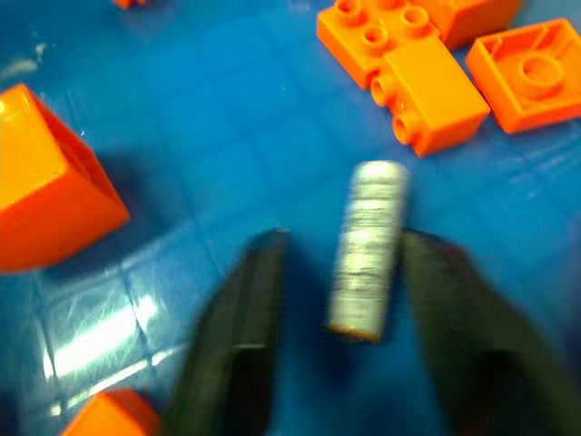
In this picture, how far from the camera is point x=536, y=234? Measure in centimeters. Digits only. 11.0
From the camera's point of view, which is nearer: the battery at x=368, y=248 or point x=310, y=14? battery at x=368, y=248
What's the range from the camera to point x=190, y=301? Measure in centimeters. Digits only. 10.6
Would you say point x=264, y=173 sits under 8 cm away from the camera? Return a boolean. False
Let me know the depth of point x=398, y=246. Measure in centimeters. Digits only. 10.3
